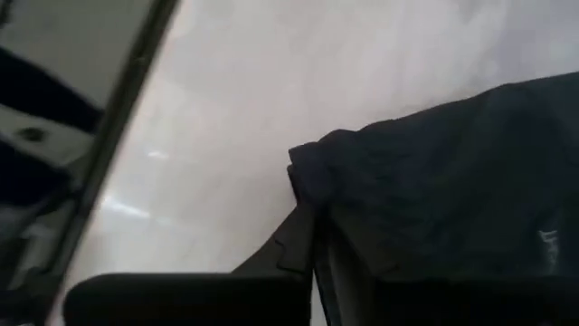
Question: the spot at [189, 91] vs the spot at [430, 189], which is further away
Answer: the spot at [189, 91]

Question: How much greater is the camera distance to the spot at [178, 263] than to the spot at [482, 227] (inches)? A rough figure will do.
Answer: 1 inch

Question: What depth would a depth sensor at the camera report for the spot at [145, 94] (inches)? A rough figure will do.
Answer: 7 inches

